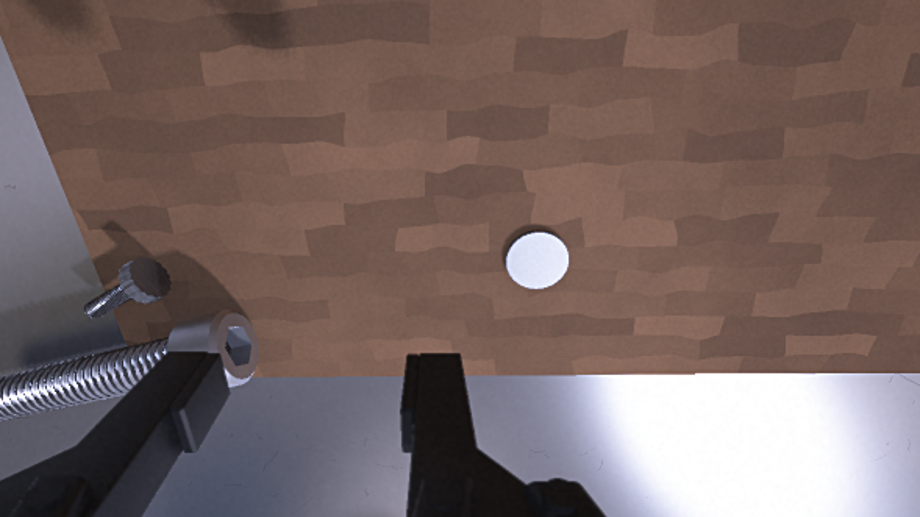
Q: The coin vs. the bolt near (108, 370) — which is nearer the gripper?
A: The coin.
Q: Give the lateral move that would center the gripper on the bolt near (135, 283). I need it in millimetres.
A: 68 mm left.
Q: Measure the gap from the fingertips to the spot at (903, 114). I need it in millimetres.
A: 163 mm.
